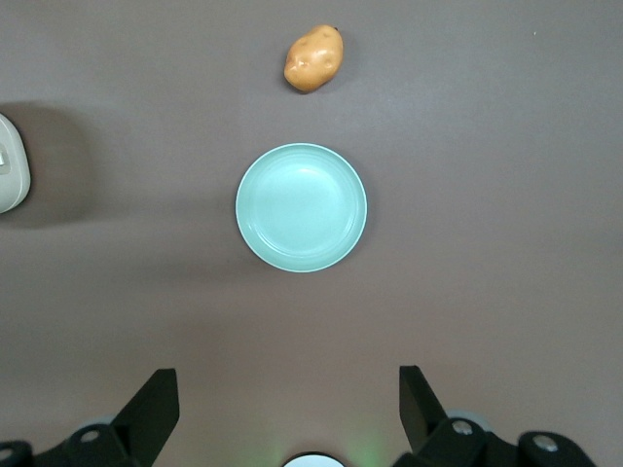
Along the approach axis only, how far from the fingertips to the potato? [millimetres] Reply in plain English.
369 millimeters or so.
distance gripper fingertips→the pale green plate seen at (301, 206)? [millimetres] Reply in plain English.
Around 427 millimeters, I'd say.
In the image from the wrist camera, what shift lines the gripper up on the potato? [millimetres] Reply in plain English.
Just 5 millimeters right and 237 millimeters up.
